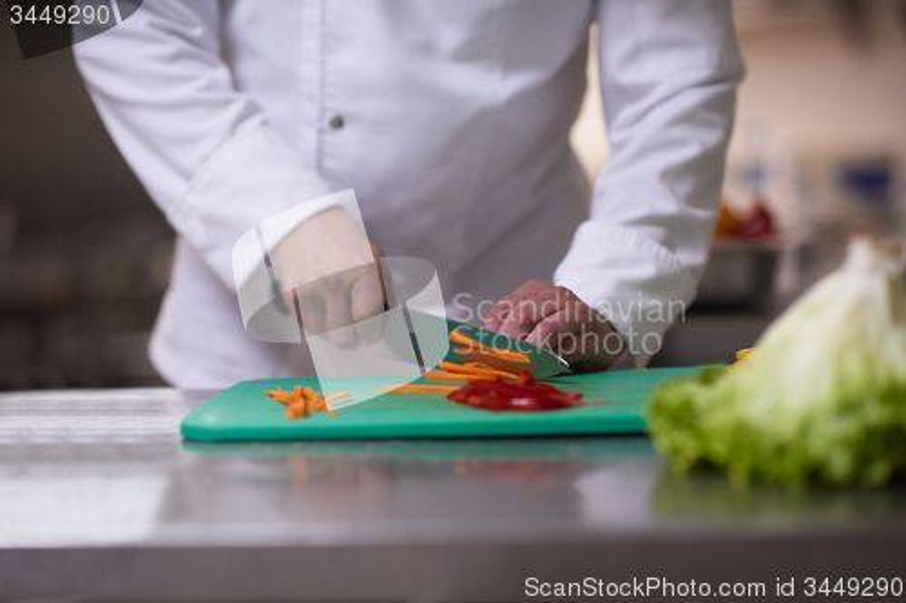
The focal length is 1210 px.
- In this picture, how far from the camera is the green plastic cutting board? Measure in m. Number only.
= 0.97
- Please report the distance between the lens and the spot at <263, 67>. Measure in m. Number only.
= 1.29
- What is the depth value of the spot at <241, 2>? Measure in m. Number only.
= 1.27
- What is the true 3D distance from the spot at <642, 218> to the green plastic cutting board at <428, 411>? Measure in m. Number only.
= 0.36
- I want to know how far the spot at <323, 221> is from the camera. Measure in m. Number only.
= 1.15
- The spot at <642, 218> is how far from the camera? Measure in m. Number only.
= 1.21
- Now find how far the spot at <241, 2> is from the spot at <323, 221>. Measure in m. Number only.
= 0.28
